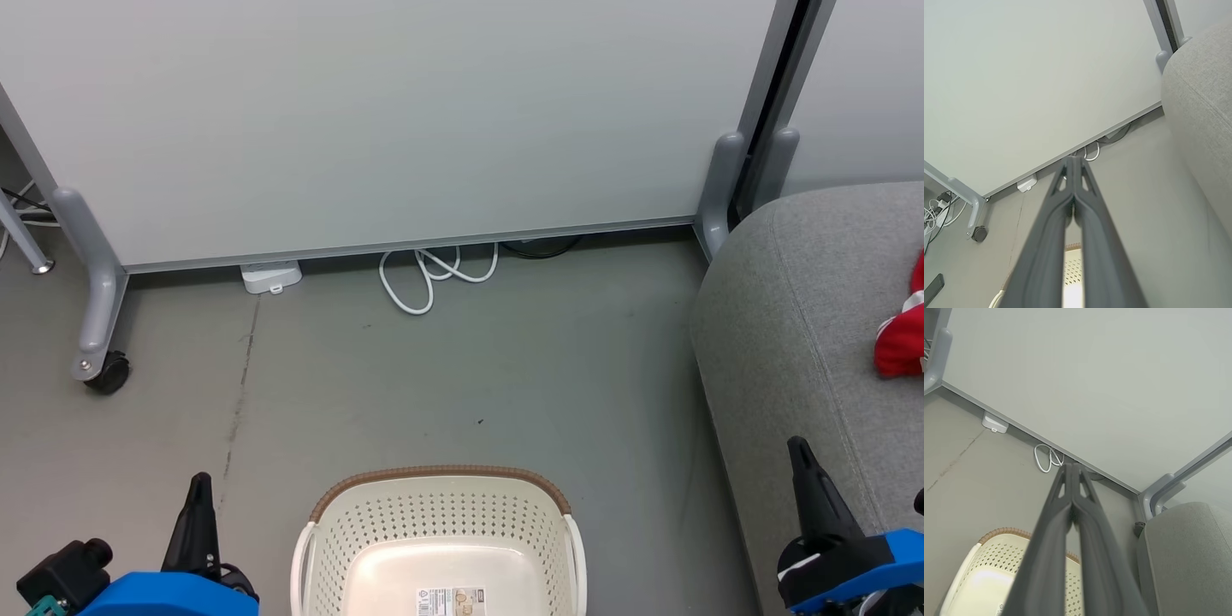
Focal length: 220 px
**Question:** Of pixel (1029,58) and pixel (1205,228), which sits deeper in the scene?
**Answer:** In this photo, of pixel (1029,58) and pixel (1205,228), the more distant one is pixel (1029,58).

**Question:** So how far away from us is pixel (1174,136) in this picture?
**Answer:** The distance from the camera to pixel (1174,136) is 0.463 meters.

**Question:** Any idea how far pixel (1205,228) is from pixel (1029,58)?
**Answer:** The segment joining pixel (1205,228) and pixel (1029,58) has a length of 0.649 meters.

**Question:** closest to cam between pixel (1140,67) and pixel (978,159)?
**Answer:** In this photo, of pixel (1140,67) and pixel (978,159), the one closer to the camera is pixel (1140,67).

**Question:** please estimate depth for pixel (1059,121)
**Answer:** Along the camera's viewing axis, pixel (1059,121) is 0.780 meters out.

**Question:** How far does pixel (1003,210) lie from the point of view of this shot?
**Answer:** The range from the camera to pixel (1003,210) is 0.974 meters.

